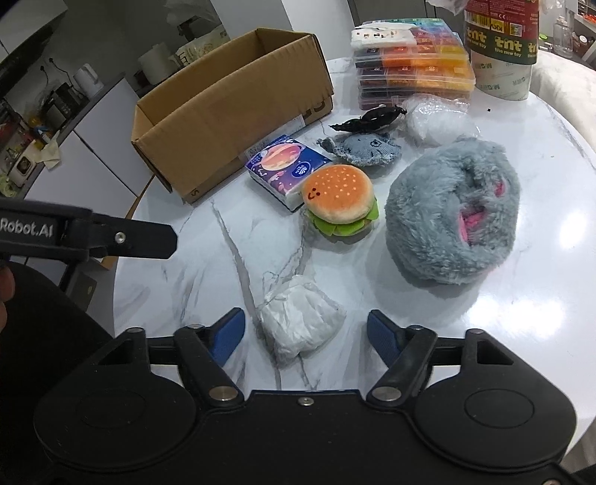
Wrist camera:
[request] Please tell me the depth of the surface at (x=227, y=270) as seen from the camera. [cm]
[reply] Somewhere near 21.9cm.
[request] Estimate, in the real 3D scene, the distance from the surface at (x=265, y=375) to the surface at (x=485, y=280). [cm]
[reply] It's about 15.6cm.
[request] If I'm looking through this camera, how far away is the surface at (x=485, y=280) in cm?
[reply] Roughly 15.3cm.
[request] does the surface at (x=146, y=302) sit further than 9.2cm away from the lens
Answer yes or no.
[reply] Yes
